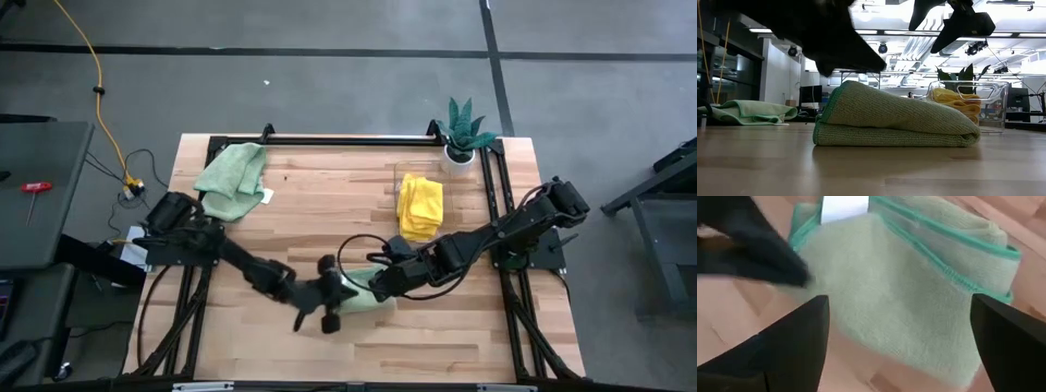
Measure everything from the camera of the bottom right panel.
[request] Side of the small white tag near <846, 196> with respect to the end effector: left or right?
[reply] left
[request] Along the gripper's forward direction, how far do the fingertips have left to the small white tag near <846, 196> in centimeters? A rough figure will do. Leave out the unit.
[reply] 15
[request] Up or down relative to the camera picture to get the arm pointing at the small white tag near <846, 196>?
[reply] up
